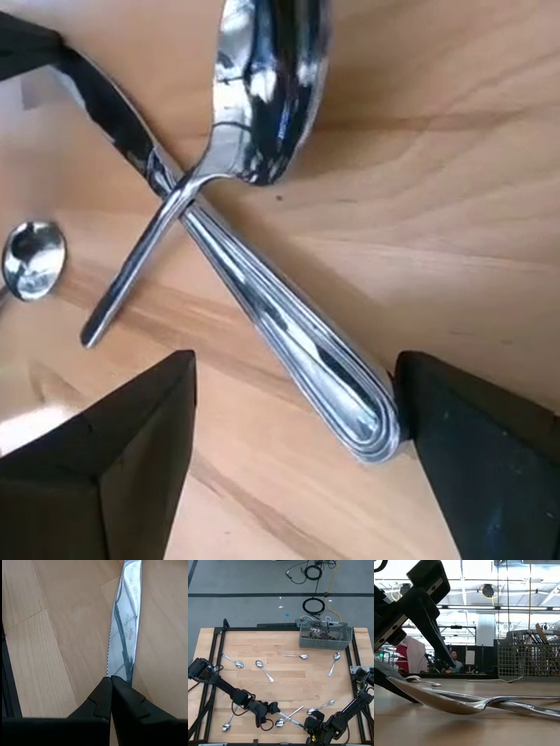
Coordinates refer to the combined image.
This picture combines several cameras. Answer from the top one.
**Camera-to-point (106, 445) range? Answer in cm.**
6.4 cm

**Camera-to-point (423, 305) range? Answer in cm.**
9.7 cm

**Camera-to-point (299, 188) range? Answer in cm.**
11.5 cm

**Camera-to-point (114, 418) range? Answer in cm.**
7.1 cm

